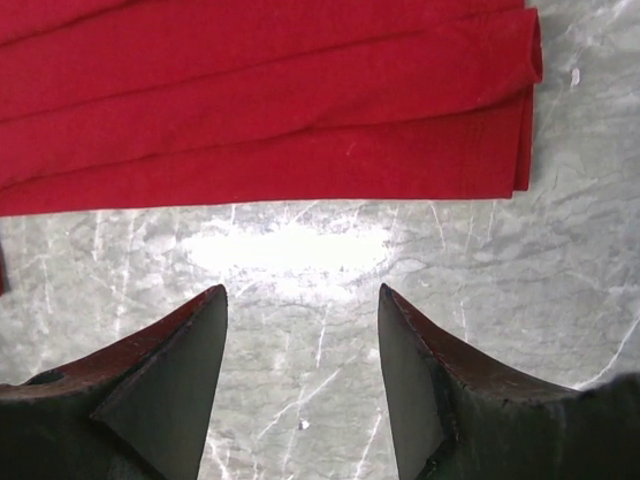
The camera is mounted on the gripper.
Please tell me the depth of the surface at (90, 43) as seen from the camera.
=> 27.8 cm
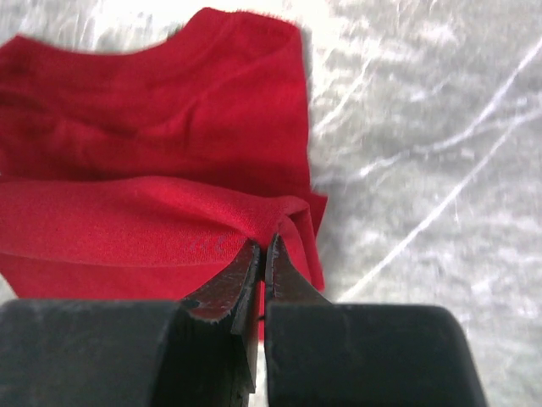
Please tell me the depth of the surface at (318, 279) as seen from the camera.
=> 23.6 cm
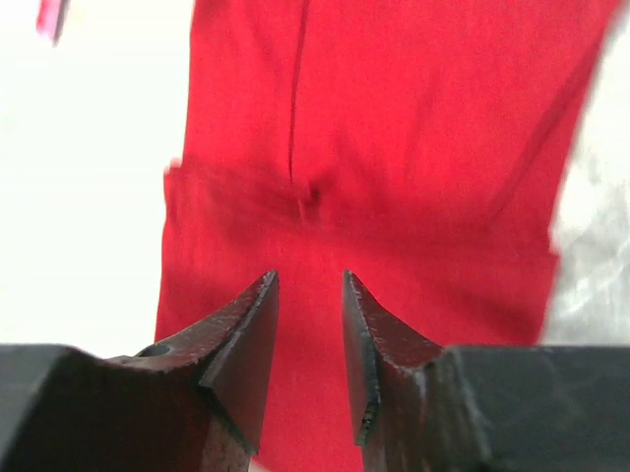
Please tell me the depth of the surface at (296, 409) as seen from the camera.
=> 24.7 cm
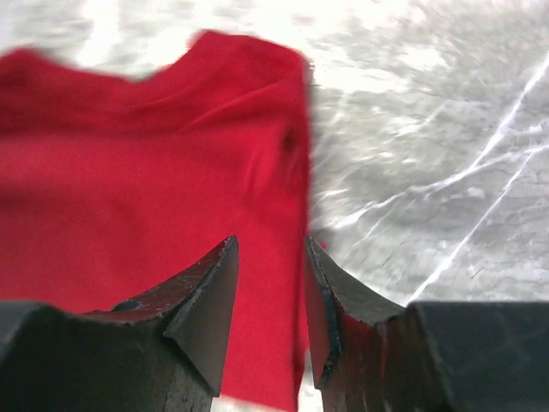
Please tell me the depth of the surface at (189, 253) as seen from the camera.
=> 22.2 cm
